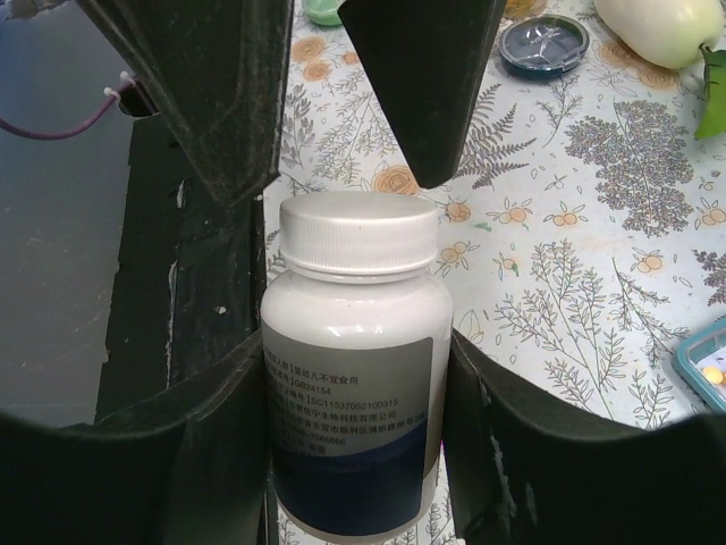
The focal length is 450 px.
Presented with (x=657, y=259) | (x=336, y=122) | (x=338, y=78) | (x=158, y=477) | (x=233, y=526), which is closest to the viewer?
(x=158, y=477)

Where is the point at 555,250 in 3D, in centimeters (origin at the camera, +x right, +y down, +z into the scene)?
(13.5, -1.9, 31.3)

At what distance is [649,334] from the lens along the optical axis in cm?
27.5

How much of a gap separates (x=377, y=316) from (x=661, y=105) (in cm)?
38.0

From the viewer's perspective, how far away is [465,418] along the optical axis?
4.12 inches

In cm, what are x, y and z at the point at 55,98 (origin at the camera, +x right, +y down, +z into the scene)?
(-36.2, -21.0, 51.6)

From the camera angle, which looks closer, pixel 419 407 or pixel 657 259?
pixel 419 407

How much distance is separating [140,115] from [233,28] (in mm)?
477

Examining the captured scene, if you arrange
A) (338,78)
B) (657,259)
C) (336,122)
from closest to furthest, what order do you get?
(657,259) < (336,122) < (338,78)

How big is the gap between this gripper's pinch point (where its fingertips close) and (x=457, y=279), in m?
0.181

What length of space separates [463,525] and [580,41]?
0.410 meters

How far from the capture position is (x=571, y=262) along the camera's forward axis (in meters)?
0.306

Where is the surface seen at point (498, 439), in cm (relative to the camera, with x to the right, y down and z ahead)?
(2.4, 2.9, 8.0)

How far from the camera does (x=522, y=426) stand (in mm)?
69

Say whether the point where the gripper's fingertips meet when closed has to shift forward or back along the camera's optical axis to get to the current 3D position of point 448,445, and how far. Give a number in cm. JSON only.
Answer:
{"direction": "back", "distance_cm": 2.5}

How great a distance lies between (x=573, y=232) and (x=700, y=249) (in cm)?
8.0

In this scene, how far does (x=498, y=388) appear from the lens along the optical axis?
0.090m

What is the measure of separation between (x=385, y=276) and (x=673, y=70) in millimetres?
411

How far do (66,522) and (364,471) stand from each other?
0.236 feet

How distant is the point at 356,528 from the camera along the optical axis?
11.3cm

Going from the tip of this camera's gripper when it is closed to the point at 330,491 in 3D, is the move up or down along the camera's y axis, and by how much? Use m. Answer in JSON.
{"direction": "down", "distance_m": 0.034}

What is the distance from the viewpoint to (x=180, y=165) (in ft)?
1.383

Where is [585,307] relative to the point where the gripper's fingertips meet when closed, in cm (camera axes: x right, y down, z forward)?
(14.7, 0.0, 14.1)

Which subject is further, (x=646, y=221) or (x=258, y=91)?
(x=646, y=221)

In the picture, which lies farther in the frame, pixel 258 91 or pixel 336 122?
pixel 336 122

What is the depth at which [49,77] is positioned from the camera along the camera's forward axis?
539 millimetres

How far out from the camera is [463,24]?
5.41 inches
